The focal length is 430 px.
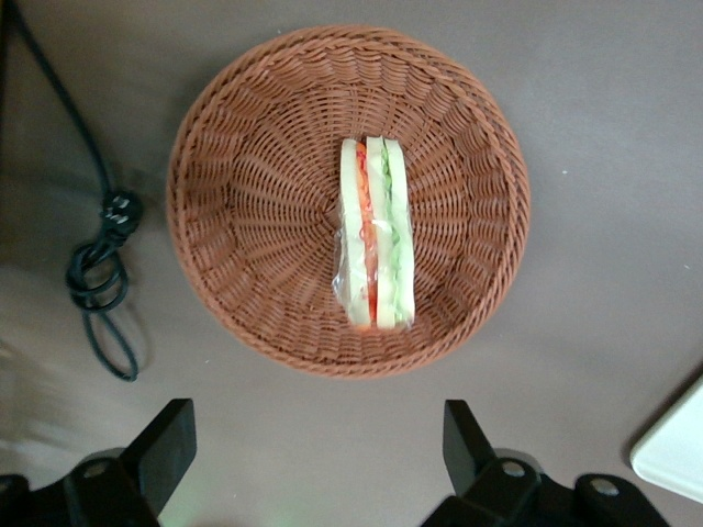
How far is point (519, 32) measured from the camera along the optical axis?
328mm

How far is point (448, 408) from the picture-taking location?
13.5 centimetres

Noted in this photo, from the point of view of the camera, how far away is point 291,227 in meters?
0.389

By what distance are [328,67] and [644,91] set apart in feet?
0.822

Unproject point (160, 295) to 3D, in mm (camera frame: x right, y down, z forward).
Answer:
(-204, 28, 447)

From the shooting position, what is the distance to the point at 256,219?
39.1 cm

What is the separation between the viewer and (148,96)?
36.9cm

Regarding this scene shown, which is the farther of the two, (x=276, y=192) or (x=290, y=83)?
(x=276, y=192)

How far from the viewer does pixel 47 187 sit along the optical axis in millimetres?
409

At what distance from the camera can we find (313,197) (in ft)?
1.228

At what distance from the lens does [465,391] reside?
464 mm

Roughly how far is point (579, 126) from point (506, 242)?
11.9cm

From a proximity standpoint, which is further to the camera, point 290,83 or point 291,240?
point 291,240

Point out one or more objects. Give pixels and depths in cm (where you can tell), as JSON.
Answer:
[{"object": "basket", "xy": [236, 165], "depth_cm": 37.6}, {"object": "black cable", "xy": [101, 264]}]

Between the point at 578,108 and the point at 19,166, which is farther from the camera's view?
the point at 19,166

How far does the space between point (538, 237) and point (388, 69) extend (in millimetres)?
202

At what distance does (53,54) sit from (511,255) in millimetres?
420

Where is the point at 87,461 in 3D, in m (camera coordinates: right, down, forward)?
(-0.067, 0.048, 0.105)
